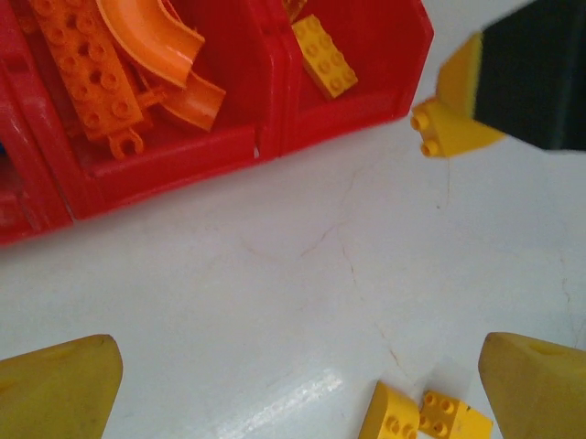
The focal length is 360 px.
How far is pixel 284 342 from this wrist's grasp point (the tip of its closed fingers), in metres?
0.157

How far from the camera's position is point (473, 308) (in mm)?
321

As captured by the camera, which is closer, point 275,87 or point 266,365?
point 275,87

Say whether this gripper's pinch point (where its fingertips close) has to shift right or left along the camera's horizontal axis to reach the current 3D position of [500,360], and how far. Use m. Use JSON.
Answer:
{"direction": "right", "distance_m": 0.048}

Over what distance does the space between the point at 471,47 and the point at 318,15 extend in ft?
0.589

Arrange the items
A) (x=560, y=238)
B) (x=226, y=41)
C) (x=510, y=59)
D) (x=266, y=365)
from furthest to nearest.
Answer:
(x=560, y=238) > (x=266, y=365) > (x=226, y=41) > (x=510, y=59)

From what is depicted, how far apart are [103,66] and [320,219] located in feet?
0.544

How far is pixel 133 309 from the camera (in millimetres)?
208

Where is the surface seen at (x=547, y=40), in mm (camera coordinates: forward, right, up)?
(125, 89, 63)

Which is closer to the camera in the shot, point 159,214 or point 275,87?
point 275,87

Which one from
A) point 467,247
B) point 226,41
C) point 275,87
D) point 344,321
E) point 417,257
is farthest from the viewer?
point 467,247

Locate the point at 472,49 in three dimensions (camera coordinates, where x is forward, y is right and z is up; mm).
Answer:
(147, 73, 70)

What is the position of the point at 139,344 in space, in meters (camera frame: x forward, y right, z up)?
(0.206, -0.089, -0.072)

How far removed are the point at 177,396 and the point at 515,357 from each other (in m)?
0.191

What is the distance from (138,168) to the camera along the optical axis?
17.8 cm

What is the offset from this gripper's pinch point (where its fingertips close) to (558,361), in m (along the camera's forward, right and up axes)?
(-0.021, 0.053, 0.006)

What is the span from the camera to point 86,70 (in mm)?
186

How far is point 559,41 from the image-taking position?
12.3 centimetres

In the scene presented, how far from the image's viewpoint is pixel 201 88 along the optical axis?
0.732ft

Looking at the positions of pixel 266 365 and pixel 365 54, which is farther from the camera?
pixel 365 54

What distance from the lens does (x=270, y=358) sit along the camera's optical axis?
0.237 metres

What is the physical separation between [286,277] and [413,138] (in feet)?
0.576

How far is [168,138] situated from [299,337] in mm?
158

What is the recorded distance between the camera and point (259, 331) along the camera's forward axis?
237mm

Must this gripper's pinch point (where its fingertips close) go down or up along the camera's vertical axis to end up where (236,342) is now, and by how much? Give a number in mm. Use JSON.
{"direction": "down", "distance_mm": 44}

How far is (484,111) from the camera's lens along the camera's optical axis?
0.481 feet

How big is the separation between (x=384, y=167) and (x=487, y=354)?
22.8 cm
